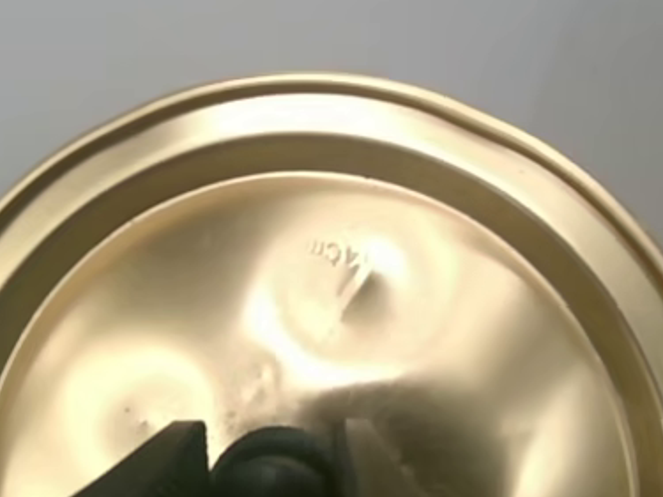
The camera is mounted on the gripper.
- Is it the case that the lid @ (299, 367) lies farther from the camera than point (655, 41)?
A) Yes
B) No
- B
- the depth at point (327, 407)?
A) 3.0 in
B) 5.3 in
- B
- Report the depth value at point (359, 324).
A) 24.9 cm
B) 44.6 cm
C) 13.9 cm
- C
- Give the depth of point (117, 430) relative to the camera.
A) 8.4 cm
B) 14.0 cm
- B
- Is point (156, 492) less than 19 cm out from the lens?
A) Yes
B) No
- A
